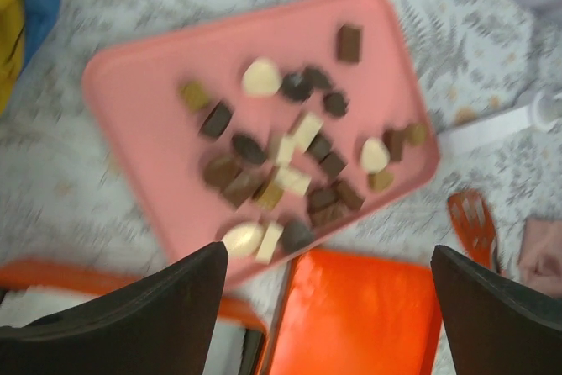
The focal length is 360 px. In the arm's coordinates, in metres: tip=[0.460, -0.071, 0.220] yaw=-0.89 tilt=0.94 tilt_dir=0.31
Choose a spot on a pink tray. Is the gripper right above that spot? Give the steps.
Pink tray: pixel (137, 71)
Spot straight below the gripper: (233, 221)
Offset right in the picture ≈ -0.079 m
Offset up in the picture ≈ 0.125 m
Picture right, in the arm's axes = (cos(yaw), sin(yaw)) = (cos(-0.89), sin(-0.89)) = (0.629, -0.777)
Picture up, in the arm's axes = (-sin(yaw), cos(yaw)) = (0.777, 0.629)
Move = offset right · picture right + offset up · picture up = -0.079 · (0.629, -0.777) + 0.125 · (0.777, 0.629) = (0.047, 0.140) m
Target = tip + move = (0.460, -0.071) + (0.047, 0.140) = (0.507, 0.069) m
Distance to move = √(0.047² + 0.140²) = 0.148 m
Lined up (within 0.02 m)? 0.148 ≥ 0.02, so no
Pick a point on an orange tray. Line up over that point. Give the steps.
Orange tray: pixel (359, 327)
Spot straight below the gripper: (233, 221)
Offset right in the picture ≈ 0.141 m
Offset up in the picture ≈ -0.122 m
Picture right, in the arm's axes = (cos(yaw), sin(yaw)) = (cos(-0.89), sin(-0.89)) = (0.629, -0.777)
Picture up, in the arm's axes = (-sin(yaw), cos(yaw)) = (0.777, 0.629)
Move = offset right · picture right + offset up · picture up = 0.141 · (0.629, -0.777) + (-0.122) · (0.777, 0.629) = (-0.006, -0.186) m
Target = tip + move = (0.460, -0.071) + (-0.006, -0.186) = (0.454, -0.257) m
Distance to move = √((-0.006)² + (-0.186)²) = 0.186 m
Lined up to begin with (within 0.02 m)? 0.186 ≥ 0.02, so no
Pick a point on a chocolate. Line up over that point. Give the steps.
Chocolate: pixel (217, 122)
Spot straight below the gripper: (233, 221)
Offset right in the picture ≈ -0.017 m
Offset up in the picture ≈ 0.087 m
Picture right, in the arm's axes = (cos(yaw), sin(yaw)) = (cos(-0.89), sin(-0.89)) = (0.629, -0.777)
Picture up, in the arm's axes = (-sin(yaw), cos(yaw)) = (0.777, 0.629)
Move = offset right · picture right + offset up · picture up = -0.017 · (0.629, -0.777) + 0.087 · (0.777, 0.629) = (0.057, 0.068) m
Target = tip + move = (0.460, -0.071) + (0.057, 0.068) = (0.517, -0.003) m
Distance to move = √(0.057² + 0.068²) = 0.089 m
Lined up to begin with (within 0.02 m)? 0.089 ≥ 0.02, so no
